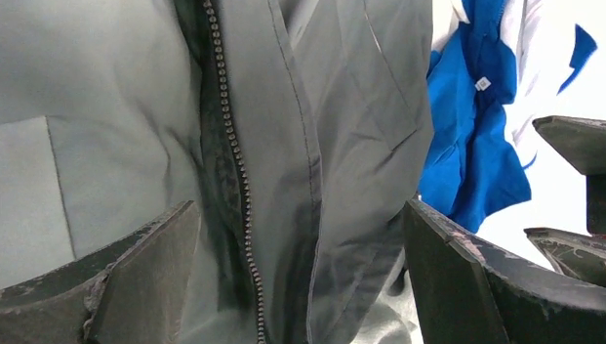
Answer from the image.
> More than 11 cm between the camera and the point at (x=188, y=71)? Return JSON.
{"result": true}
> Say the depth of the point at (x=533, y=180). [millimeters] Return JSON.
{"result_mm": 640}
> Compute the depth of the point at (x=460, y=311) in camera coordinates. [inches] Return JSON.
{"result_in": 3.8}
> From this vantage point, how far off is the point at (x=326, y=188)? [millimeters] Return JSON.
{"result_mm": 302}
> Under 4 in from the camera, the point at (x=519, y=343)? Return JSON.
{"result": true}
